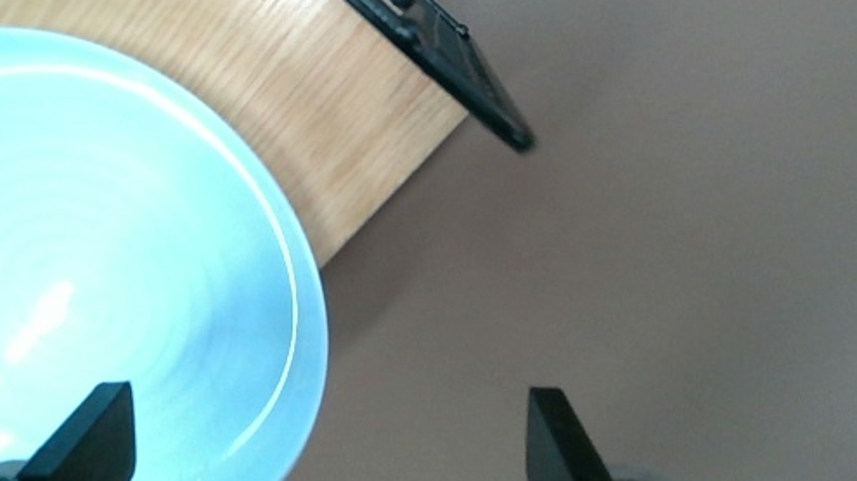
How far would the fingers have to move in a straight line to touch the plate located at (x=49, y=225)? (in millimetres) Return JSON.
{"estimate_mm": 122}
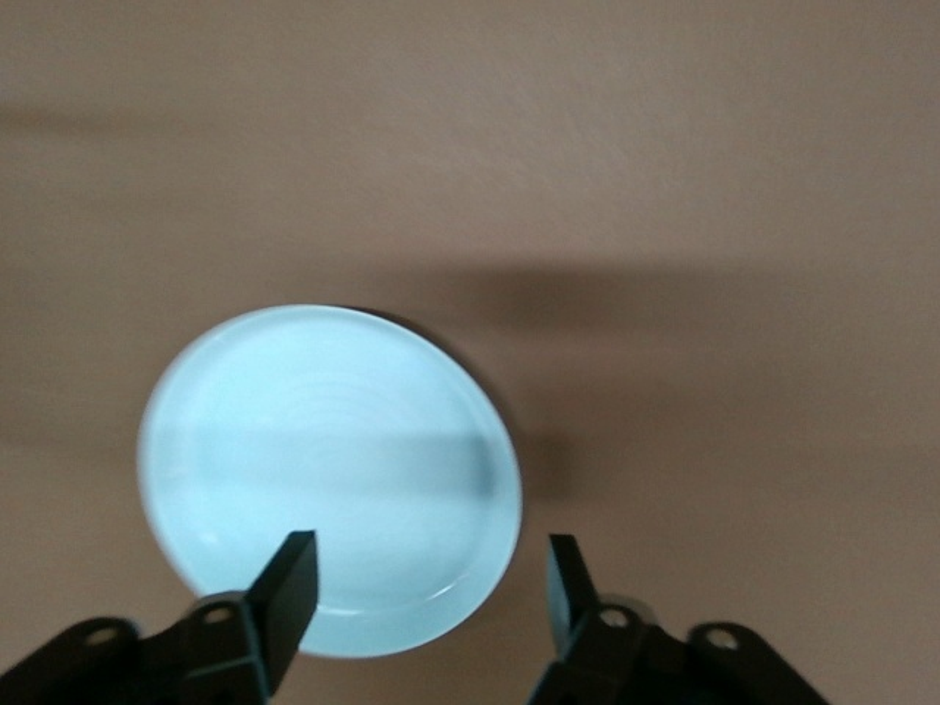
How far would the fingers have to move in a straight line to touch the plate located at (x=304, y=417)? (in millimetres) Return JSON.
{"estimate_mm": 141}
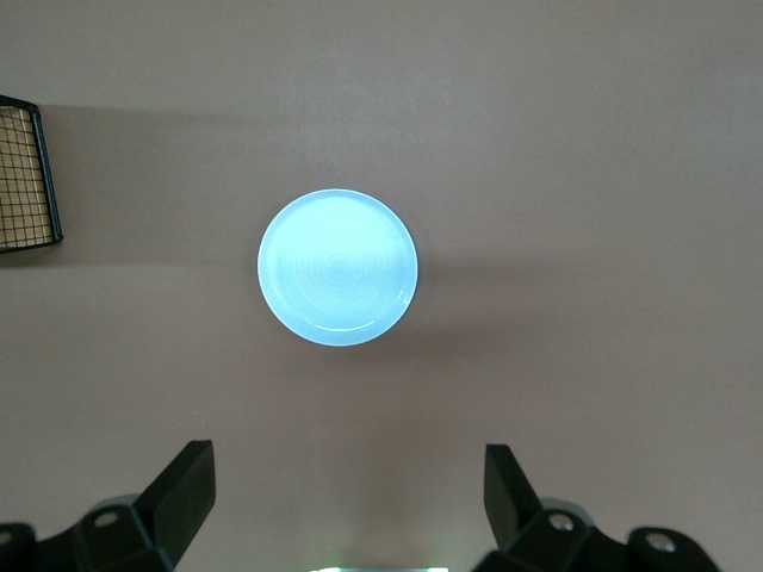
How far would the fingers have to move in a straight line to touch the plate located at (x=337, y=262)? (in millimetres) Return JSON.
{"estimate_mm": 400}
